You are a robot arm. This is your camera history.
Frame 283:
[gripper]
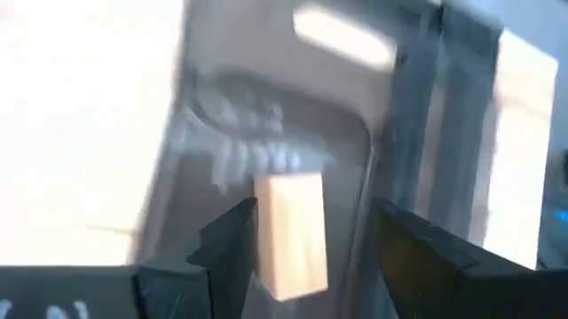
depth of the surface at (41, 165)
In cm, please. 14.4 centimeters
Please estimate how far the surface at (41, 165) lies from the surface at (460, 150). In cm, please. 29.6 centimeters
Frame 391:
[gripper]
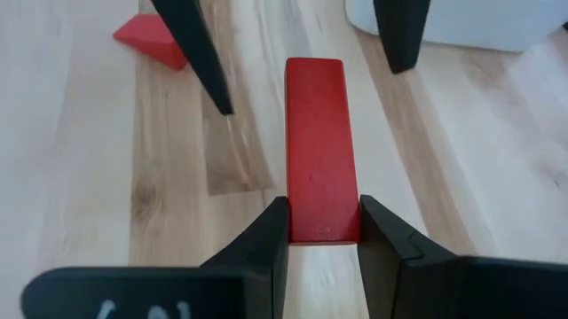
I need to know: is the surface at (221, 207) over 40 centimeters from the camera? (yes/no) No
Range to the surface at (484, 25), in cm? 23.6 centimeters
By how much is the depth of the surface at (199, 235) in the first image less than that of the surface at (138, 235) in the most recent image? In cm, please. 8.6 centimeters
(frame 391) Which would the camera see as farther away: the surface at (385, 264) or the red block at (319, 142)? The red block at (319, 142)
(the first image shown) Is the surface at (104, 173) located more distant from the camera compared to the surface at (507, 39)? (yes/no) No
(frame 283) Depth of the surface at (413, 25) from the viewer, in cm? 23.8 centimeters
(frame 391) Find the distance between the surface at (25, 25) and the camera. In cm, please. 21.1 centimeters
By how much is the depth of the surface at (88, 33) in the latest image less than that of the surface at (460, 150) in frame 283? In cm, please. 3.6 centimeters
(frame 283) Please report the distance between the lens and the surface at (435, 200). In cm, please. 23.8 centimeters
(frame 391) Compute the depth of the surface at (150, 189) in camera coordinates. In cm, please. 17.1 centimeters
